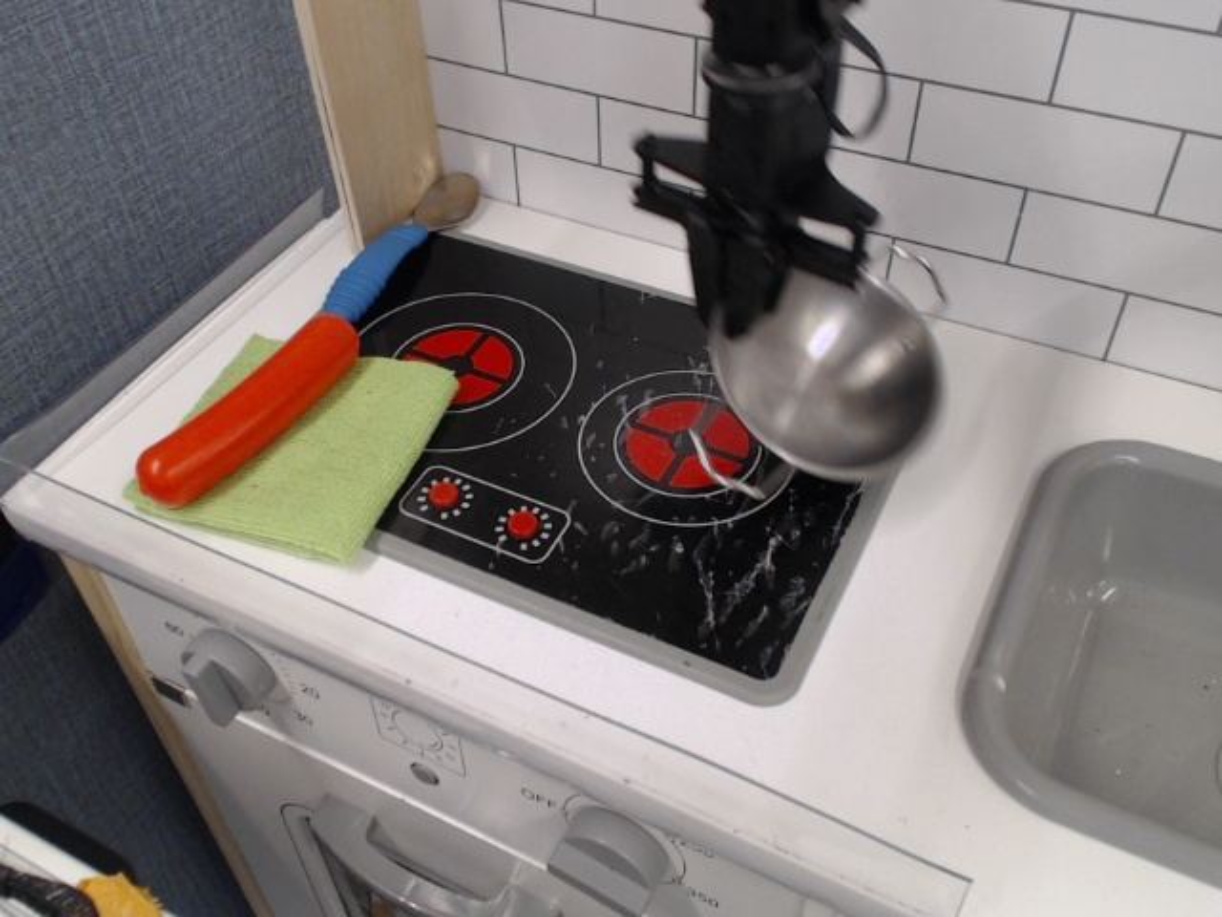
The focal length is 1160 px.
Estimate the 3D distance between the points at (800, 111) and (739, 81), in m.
0.03
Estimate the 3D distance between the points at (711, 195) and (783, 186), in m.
0.03
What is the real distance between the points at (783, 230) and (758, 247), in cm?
1.1
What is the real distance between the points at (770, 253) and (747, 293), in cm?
2.2
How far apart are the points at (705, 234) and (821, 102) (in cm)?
6.2
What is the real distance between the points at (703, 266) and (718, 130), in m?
0.06
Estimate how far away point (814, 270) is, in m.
0.43
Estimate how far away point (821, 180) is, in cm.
42.5
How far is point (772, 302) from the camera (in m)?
0.47
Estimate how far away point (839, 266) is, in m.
0.42
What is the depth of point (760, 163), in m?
0.41
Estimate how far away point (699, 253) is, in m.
0.45
